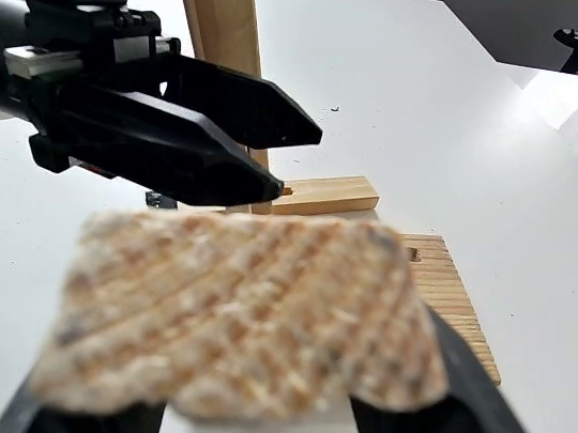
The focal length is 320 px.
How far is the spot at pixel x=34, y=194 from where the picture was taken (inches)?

11.3 inches

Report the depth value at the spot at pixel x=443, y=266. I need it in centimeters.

27.2 centimeters

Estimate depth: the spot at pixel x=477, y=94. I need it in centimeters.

56.3 centimeters

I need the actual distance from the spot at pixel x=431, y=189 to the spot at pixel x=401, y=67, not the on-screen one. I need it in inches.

11.0 inches

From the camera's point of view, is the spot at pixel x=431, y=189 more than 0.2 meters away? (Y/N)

Y

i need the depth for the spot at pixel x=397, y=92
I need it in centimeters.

52.2 centimeters

